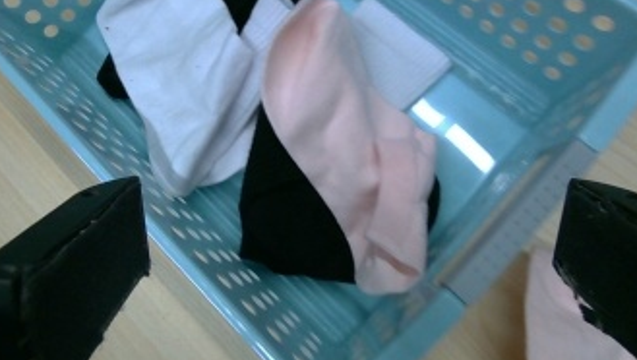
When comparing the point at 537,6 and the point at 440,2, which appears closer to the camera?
the point at 537,6

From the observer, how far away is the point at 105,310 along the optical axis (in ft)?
0.24

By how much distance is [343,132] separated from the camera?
225 millimetres

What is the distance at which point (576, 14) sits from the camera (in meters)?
0.19

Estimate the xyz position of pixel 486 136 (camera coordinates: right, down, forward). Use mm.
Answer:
(100, -26, 250)

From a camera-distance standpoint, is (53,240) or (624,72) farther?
(624,72)

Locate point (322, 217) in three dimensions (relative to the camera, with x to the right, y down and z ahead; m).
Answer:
(0.002, 0.020, 0.228)

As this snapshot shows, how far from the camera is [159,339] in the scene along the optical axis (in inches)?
9.56

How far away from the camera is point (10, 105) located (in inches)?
11.12

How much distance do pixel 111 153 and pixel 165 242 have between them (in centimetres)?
6.4

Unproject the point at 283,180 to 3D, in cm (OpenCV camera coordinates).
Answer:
(-1.8, 0.0, 22.3)

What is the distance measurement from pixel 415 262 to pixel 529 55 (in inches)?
5.36

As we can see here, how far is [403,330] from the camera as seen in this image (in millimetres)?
157

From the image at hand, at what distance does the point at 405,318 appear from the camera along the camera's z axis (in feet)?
0.55

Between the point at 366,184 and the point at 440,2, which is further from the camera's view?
the point at 440,2

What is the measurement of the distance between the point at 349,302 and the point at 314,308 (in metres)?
0.02

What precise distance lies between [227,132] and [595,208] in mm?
196

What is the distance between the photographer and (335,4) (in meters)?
0.23

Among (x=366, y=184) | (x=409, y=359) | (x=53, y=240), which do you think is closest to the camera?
(x=53, y=240)

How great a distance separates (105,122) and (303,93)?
4.80 inches

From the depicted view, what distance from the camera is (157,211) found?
0.611 ft

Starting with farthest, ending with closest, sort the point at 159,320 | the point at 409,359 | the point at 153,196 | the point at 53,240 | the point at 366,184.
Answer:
the point at 159,320 → the point at 366,184 → the point at 153,196 → the point at 409,359 → the point at 53,240

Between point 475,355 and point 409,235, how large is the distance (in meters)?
0.09
